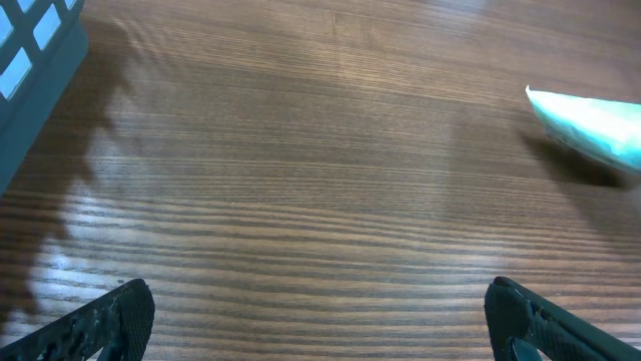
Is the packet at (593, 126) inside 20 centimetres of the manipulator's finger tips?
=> No
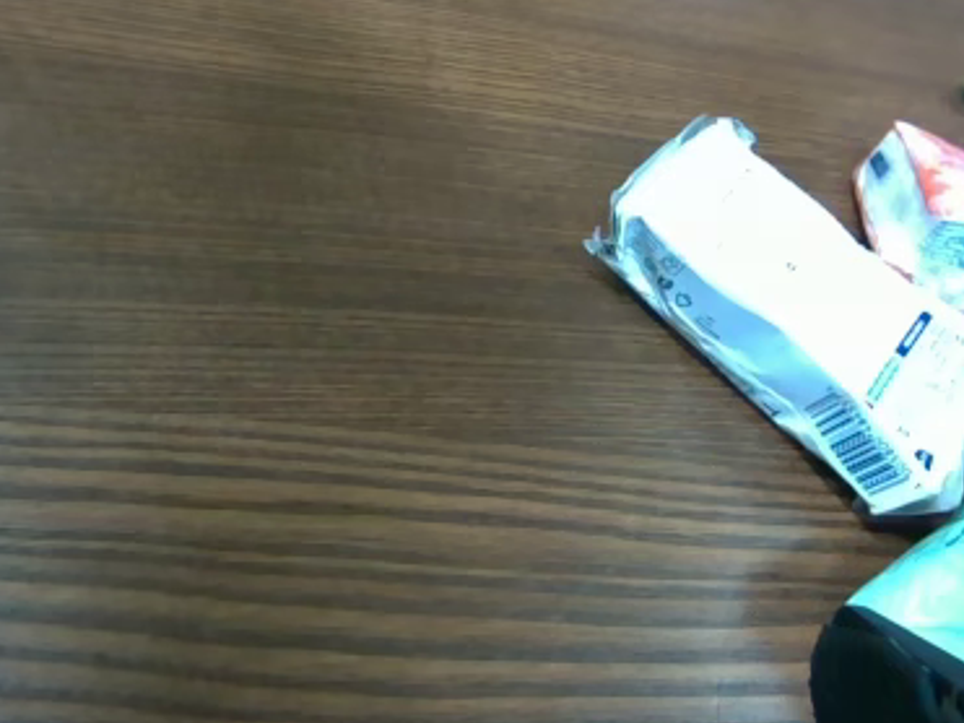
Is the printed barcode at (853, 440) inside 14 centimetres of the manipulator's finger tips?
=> No
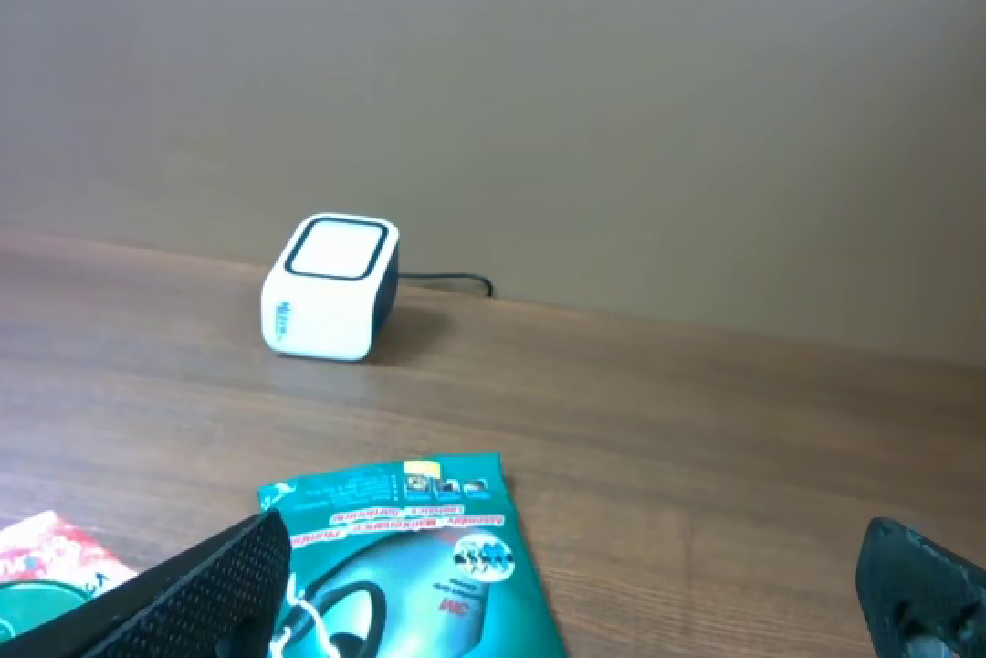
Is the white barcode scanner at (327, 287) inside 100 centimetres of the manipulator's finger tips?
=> Yes
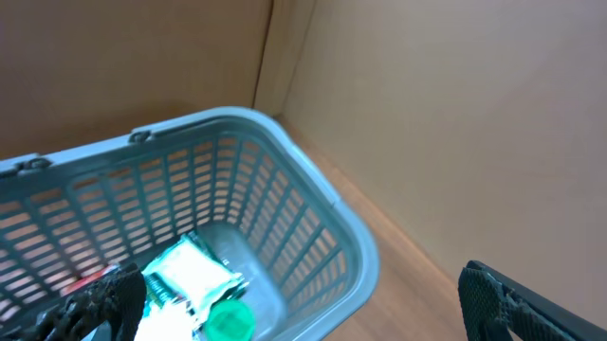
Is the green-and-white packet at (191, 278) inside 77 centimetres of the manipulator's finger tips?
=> Yes
